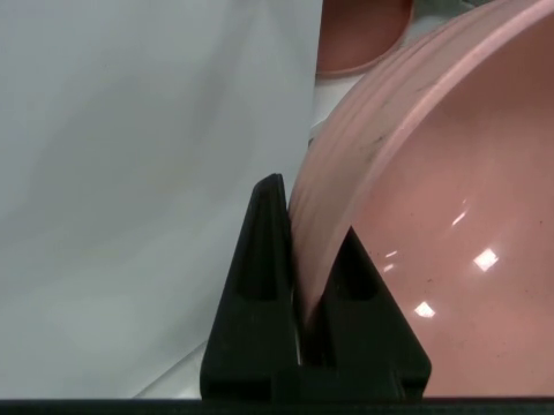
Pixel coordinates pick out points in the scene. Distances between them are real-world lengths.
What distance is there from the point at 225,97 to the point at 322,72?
20.1cm

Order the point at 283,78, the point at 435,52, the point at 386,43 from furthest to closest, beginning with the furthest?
1. the point at 386,43
2. the point at 283,78
3. the point at 435,52

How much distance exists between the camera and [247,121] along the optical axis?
223 millimetres

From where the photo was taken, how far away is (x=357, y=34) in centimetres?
38.2

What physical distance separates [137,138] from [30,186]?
50mm

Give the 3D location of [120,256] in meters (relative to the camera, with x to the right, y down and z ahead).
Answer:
(-0.099, 0.031, 0.233)

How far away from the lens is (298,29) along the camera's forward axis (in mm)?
198

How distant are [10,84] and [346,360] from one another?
5.41 inches

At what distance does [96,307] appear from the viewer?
0.26 metres

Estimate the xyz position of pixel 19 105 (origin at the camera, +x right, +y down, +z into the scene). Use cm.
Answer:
(-9.3, -3.7, 13.2)

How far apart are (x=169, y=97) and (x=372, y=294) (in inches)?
5.30

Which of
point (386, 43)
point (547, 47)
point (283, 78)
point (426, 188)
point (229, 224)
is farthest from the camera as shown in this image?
point (386, 43)

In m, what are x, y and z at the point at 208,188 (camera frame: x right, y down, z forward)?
(-0.045, -0.012, 0.245)

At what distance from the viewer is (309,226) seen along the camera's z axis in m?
0.09

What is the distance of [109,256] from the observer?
8.88 inches

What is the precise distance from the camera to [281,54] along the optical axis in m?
0.20

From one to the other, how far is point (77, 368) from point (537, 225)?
1.090ft

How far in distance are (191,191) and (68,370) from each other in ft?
0.63

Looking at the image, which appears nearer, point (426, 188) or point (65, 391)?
point (426, 188)

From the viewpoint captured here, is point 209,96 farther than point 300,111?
No

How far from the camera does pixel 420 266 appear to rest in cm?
16.3

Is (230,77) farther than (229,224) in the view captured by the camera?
No

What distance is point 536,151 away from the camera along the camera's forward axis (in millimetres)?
144
